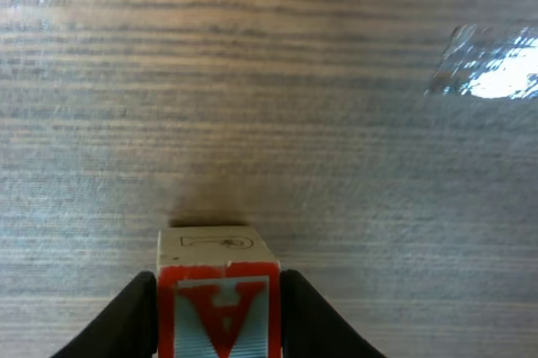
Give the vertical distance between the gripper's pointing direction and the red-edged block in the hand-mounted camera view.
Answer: Up: 14 mm
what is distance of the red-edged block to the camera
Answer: 83 mm
